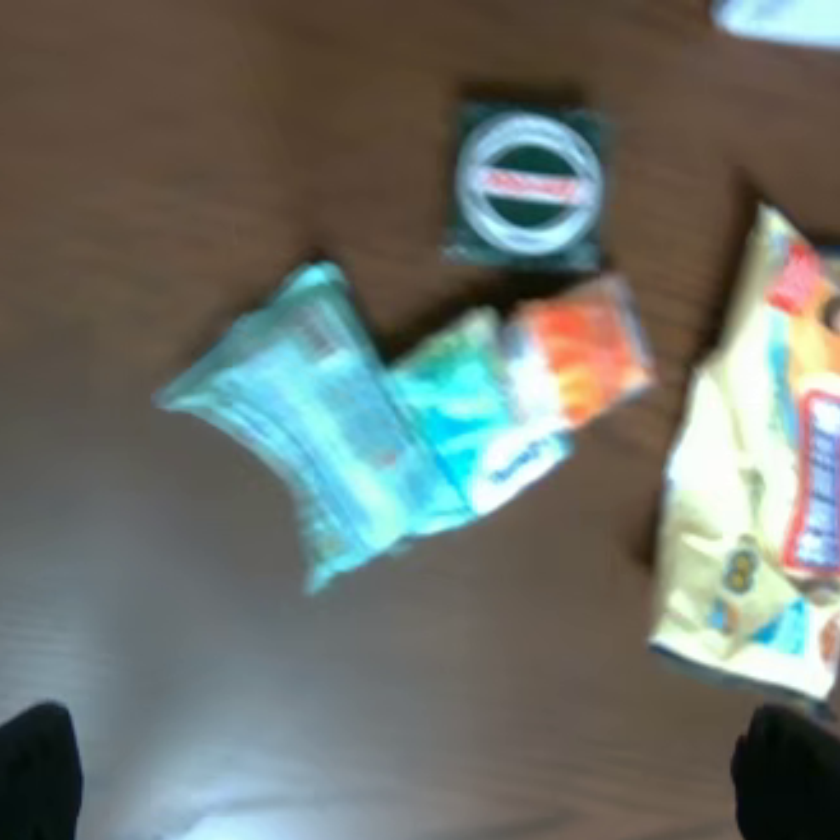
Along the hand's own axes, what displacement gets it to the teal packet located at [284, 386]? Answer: 4.5 cm to the left / 4.3 cm down / 23.0 cm forward
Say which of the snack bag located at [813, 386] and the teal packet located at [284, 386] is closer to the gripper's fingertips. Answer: teal packet
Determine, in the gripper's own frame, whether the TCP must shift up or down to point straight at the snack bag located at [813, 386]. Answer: down
